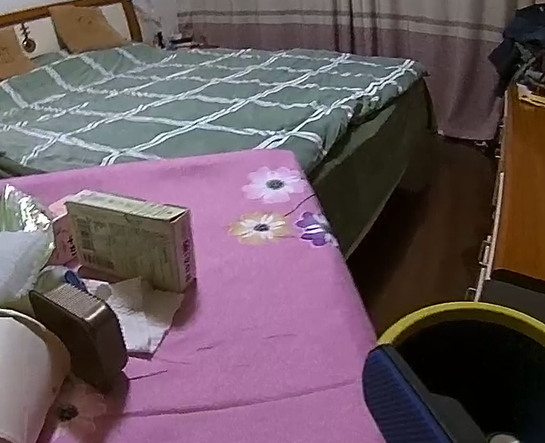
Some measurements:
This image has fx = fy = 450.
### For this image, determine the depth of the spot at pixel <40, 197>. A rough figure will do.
0.52 m.

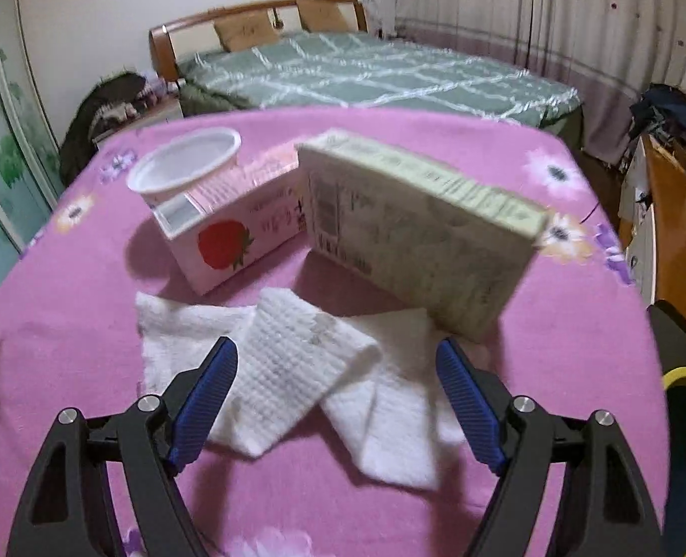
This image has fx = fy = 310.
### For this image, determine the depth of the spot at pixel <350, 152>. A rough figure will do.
0.14 m.

